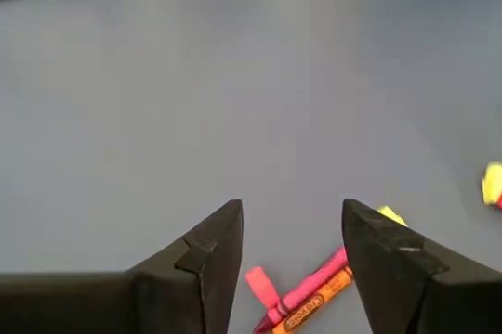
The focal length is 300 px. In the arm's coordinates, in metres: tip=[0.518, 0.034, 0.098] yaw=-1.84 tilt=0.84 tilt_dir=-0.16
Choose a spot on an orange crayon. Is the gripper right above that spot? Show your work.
Orange crayon: at (341, 279)
Spot straight below the gripper: (299, 263)
Offset right in the image ≈ 0.024 m
Offset up in the image ≈ -0.011 m
Image right, in the arm's axes = (cos(yaw), sin(yaw)) = (cos(-1.84), sin(-1.84)) = (-0.266, -0.964)
Image up, in the arm's axes = (-sin(yaw), cos(yaw)) = (0.964, -0.266)
Move = offset right × image right + offset up × image up = 0.024 × (-0.266, -0.964) + (-0.011) × (0.964, -0.266) = (-0.017, -0.020) m
New position = tip + move = (0.518, 0.034) + (-0.017, -0.020) = (0.501, 0.014) m
Length of the move = √((-0.017)² + (-0.020)²) = 0.026 m
Lined up (within 0.02 m)? 0.026 ≥ 0.02, so no
